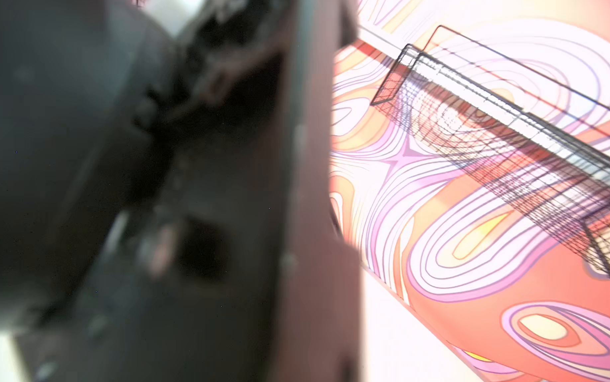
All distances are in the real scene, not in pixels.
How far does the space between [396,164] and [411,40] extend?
0.815ft

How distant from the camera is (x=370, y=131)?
22.75 inches

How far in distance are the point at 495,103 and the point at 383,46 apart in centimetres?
22.7

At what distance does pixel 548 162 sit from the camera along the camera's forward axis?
43.4 cm

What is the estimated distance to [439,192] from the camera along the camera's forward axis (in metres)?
0.541

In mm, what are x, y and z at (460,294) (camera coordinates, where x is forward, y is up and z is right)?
(584, -237, 379)

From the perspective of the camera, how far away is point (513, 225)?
491mm

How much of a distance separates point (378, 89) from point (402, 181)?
0.218 m

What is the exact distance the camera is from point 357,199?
2.129 ft

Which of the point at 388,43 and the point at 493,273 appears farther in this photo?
the point at 493,273

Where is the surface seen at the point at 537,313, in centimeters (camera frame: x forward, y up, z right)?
(51.5, -23.9, 48.6)

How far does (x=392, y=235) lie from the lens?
0.628 meters

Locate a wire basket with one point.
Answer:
(499, 144)

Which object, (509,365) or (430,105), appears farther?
(509,365)

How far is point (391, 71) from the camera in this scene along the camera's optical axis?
0.508m

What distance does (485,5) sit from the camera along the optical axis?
0.413 m

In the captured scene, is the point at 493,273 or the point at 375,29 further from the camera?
the point at 493,273

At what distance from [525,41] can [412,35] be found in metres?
0.176
